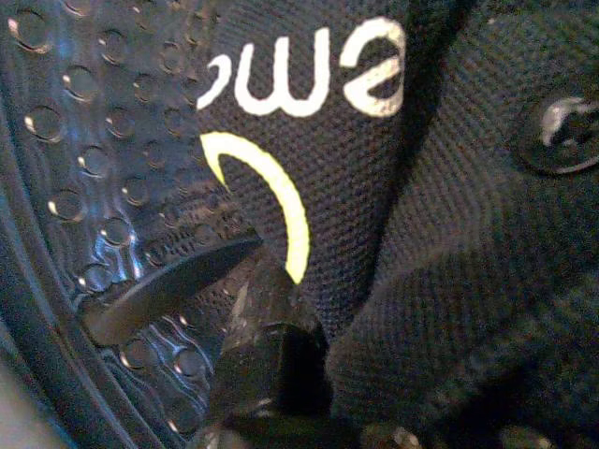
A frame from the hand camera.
The black garment located at <421, 186>: more than 4 in from the lens or not? Answer: No
I need to know: is the surface at <304, 254> nearer the camera than the surface at <26, 377> is? Answer: Yes
I'd like the distance from the camera to the surface at <233, 122>. Report lengths in inches. Answer: I'd say 2.4 in.
